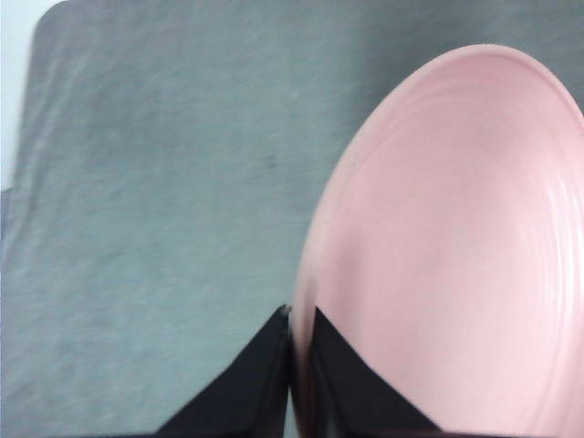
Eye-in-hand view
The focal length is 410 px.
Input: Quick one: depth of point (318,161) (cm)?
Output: The depth is 47.3cm.
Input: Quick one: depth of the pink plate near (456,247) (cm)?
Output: The depth is 18.4cm.
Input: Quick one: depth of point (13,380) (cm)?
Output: The depth is 47.9cm.
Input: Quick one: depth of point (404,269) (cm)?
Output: The depth is 16.8cm.
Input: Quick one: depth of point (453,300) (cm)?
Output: The depth is 18.3cm.
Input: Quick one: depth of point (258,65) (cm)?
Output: The depth is 51.8cm.
